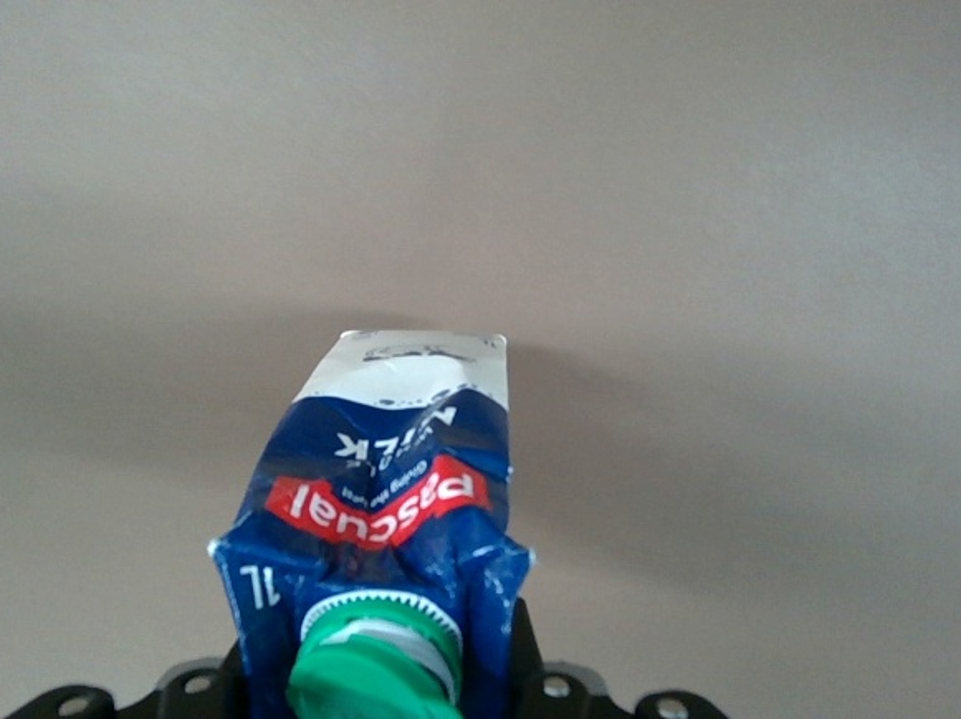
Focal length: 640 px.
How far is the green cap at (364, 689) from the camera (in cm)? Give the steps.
True span: about 3.1 cm
Edge pixels: (288, 689), (458, 689)
Span in the image = 458 - 288 = 170 px
Depth = focal length * true span / span in the image = 640 * 3.1 / 170 = 11.7 cm
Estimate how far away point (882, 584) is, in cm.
38.8
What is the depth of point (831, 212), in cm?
32.6
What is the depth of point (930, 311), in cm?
33.8
